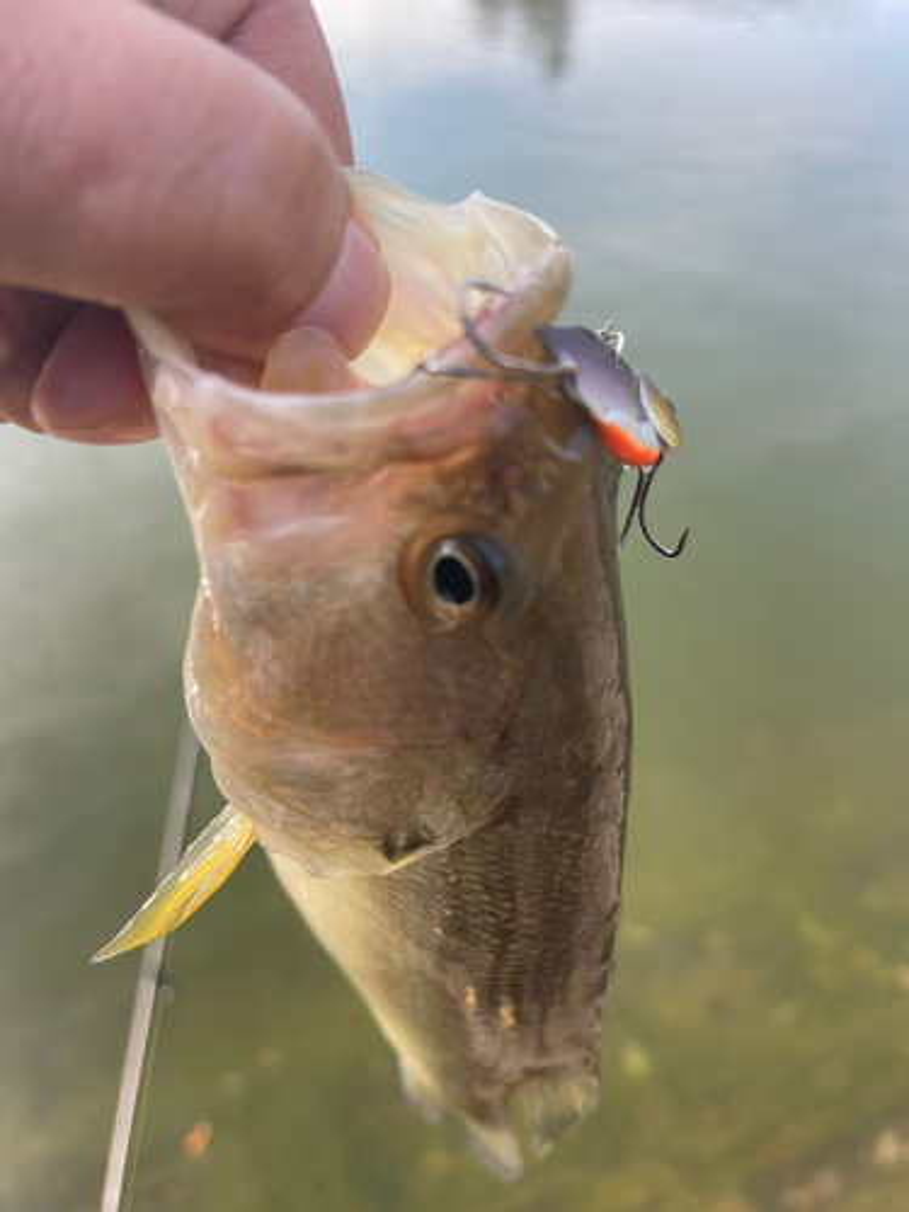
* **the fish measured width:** 50 millimetres.
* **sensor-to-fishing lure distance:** 92 millimetres.
